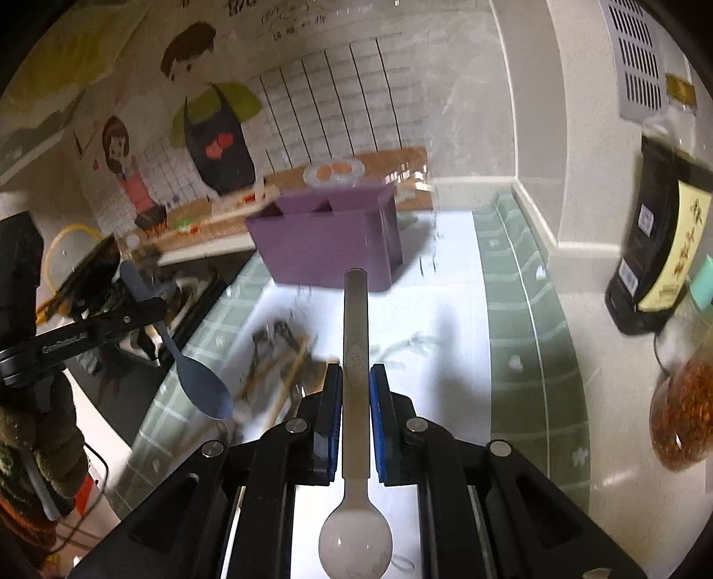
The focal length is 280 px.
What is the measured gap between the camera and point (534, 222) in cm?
27.3

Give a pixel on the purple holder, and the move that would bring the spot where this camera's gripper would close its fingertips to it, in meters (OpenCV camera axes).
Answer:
[330,243], offset (-0.028, -0.101, 0.168)

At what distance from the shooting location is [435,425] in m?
0.080

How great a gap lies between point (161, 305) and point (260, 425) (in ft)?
0.471

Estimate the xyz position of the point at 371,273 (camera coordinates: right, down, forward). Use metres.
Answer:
(0.018, -0.033, 0.308)

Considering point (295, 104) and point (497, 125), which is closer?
point (497, 125)

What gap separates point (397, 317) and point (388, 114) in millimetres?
313

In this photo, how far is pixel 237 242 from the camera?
0.561 meters

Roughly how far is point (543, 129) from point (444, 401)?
0.306 m

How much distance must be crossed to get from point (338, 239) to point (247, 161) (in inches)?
13.30

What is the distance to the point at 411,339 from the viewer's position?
26.8 cm

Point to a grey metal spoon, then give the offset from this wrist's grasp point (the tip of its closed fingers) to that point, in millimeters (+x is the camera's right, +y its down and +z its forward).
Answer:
(355,339), offset (-1, -20, -4)

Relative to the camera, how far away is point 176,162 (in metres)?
0.488

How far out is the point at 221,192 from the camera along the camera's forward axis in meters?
0.531

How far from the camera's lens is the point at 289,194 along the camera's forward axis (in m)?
0.375

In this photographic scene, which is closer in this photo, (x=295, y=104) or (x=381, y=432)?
(x=381, y=432)

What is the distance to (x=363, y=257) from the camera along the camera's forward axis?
0.295 metres

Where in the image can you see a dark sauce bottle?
(660, 250)

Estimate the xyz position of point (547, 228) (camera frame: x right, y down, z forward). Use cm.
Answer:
(22.2, -8.5, 25.2)
